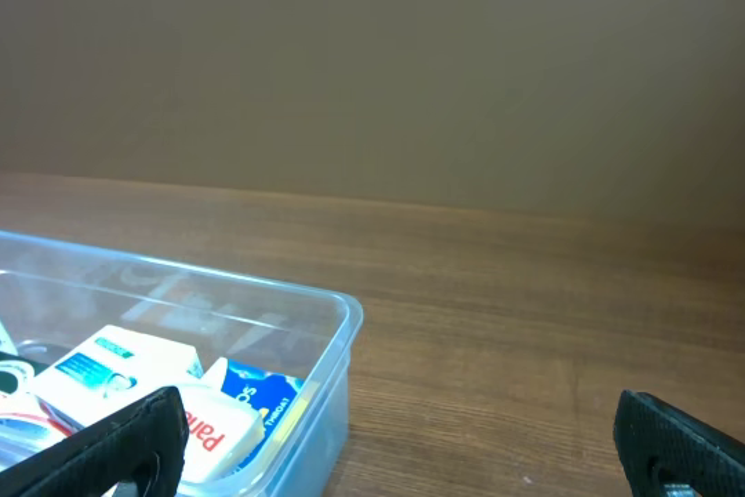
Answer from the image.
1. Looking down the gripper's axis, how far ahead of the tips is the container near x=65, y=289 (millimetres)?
~216 mm
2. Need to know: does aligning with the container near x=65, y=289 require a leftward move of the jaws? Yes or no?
yes
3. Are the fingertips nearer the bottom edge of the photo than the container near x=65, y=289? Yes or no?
yes
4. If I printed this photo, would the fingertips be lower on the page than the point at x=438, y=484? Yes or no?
no
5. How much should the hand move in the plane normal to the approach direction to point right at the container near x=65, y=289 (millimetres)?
left by 262 mm, down by 96 mm
